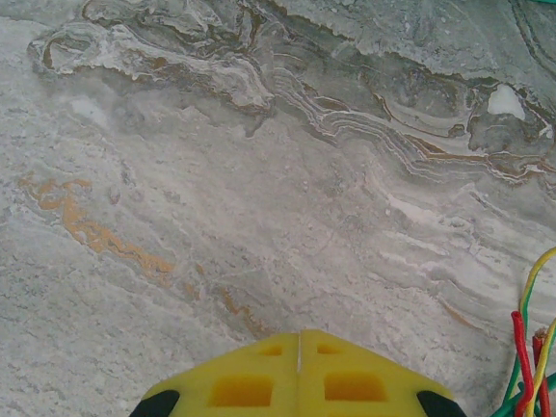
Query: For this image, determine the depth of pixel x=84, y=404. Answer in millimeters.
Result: 148 mm
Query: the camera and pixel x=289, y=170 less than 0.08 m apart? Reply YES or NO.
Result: NO
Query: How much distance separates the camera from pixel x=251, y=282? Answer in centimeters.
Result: 16.2 cm
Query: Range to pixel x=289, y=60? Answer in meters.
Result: 0.179 m
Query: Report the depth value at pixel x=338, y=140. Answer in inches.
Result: 6.9 in
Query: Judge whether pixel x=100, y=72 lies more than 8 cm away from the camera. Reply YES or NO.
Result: YES
